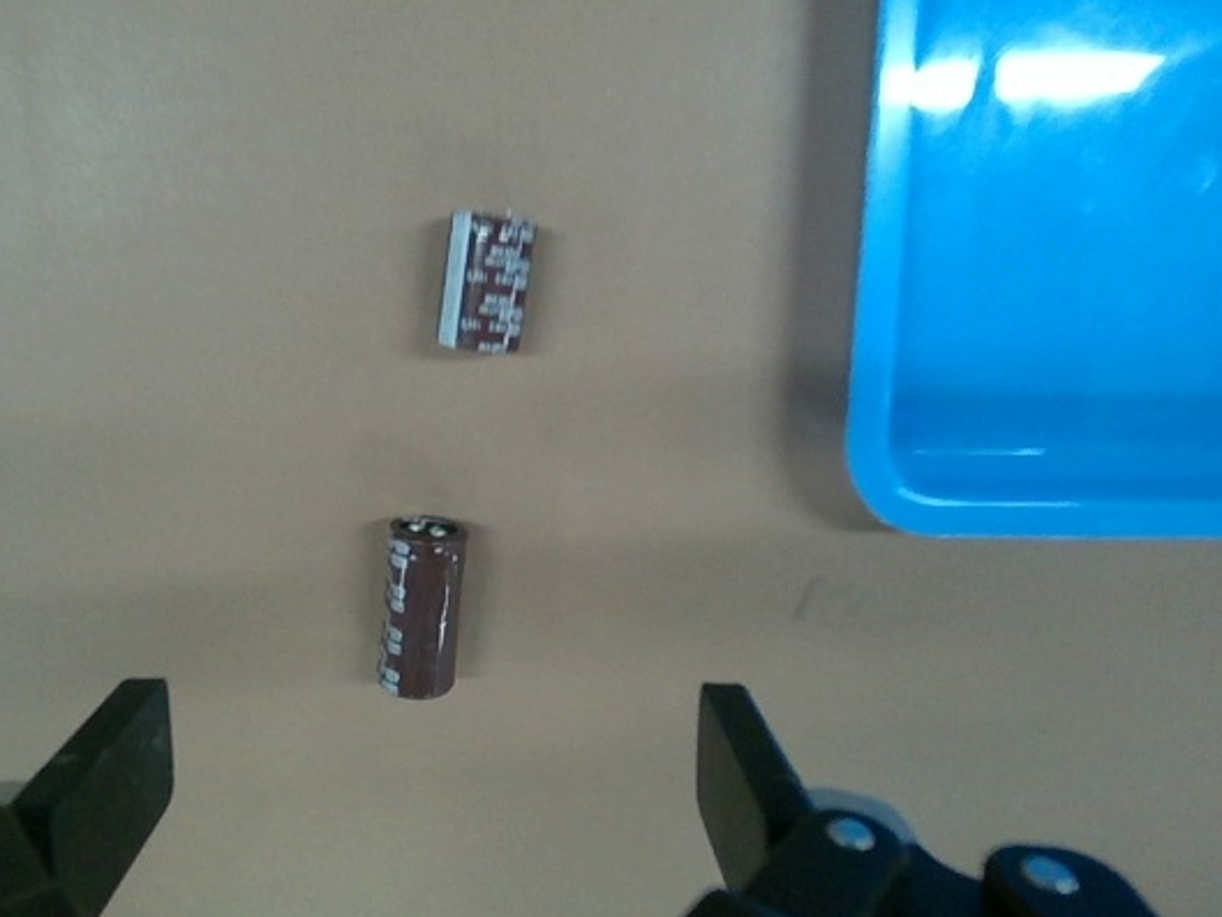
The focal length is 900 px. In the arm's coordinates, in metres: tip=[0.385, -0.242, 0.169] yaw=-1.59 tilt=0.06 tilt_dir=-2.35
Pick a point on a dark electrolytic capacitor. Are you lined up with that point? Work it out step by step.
Dark electrolytic capacitor: at (428, 546)
Spot straight below the gripper: (444, 498)
Error right in the image ≈ -0.006 m
Error up in the image ≈ -0.011 m
Image right, in the arm's axes = (cos(yaw), sin(yaw)) = (cos(-1.59), sin(-1.59)) = (-0.019, -1.000)
Image up, in the arm's axes = (-sin(yaw), cos(yaw)) = (1.000, -0.019)
Move = error right × image right + error up × image up = -0.006 × (-0.019, -1.000) + (-0.011) × (1.000, -0.019) = (-0.011, 0.006) m
Goal = tip + move = (0.385, -0.242) + (-0.011, 0.006) = (0.374, -0.236) m
Distance to move = √((-0.011)² + 0.006²) = 0.013 m
Lined up (within 0.02 m)? 0.013 < 0.02, so yes
